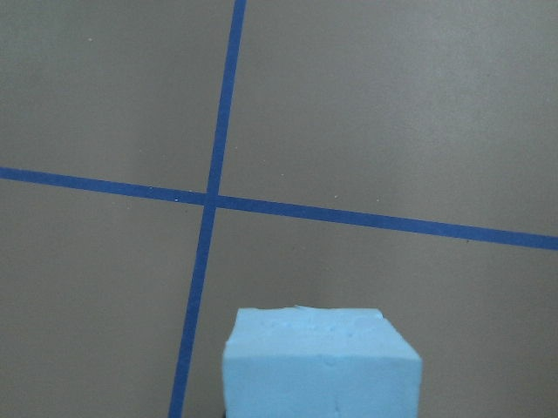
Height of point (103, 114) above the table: 0 centimeters
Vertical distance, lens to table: 31 centimeters
